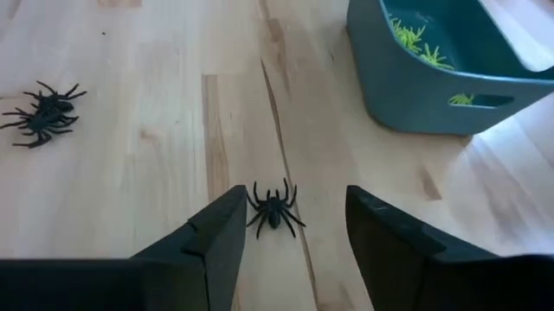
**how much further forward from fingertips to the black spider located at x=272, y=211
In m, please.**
Approx. 0.029 m.

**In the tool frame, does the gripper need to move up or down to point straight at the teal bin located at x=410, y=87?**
Up.

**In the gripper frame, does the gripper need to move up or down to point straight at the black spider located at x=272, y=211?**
Down.

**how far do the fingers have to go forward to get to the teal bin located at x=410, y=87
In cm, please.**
Approx. 5.2 cm.

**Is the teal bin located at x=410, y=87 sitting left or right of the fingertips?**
Right.

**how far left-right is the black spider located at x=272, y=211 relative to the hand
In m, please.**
Left 0.012 m.

